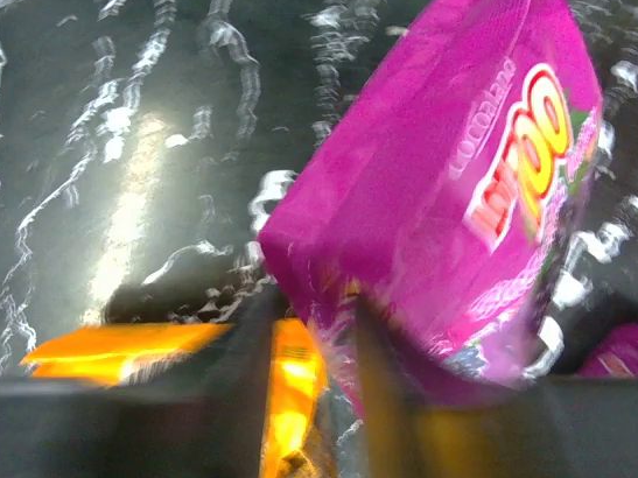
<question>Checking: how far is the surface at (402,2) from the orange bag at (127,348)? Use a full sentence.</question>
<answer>The real-world distance between the surface at (402,2) and the orange bag at (127,348) is approximately 211 mm.</answer>
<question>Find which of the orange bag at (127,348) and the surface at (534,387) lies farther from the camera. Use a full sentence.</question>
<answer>Seen from the camera, of the orange bag at (127,348) and the surface at (534,387) the further one is the orange bag at (127,348).</answer>
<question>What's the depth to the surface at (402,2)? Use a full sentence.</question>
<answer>From the viewpoint of this photo, the surface at (402,2) is 228 mm away.</answer>
